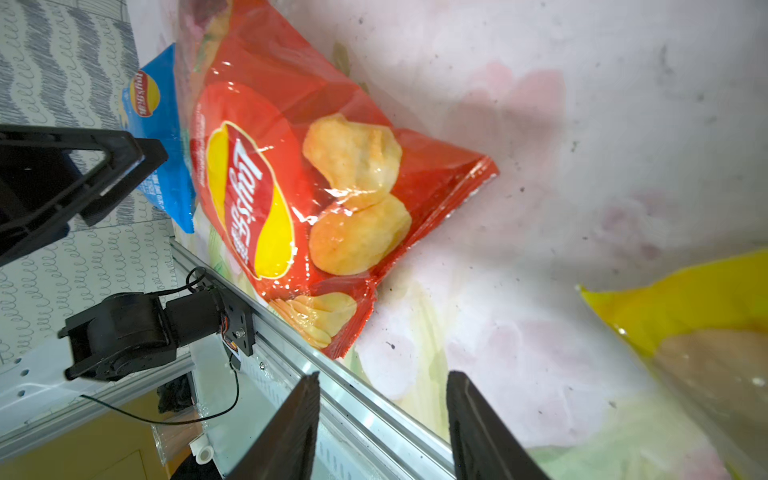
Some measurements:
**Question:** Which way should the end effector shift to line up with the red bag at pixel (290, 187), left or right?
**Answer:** left

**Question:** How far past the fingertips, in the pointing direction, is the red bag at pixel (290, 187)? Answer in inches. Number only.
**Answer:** 1.9

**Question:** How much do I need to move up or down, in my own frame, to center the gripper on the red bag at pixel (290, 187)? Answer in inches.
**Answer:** up: 2.1

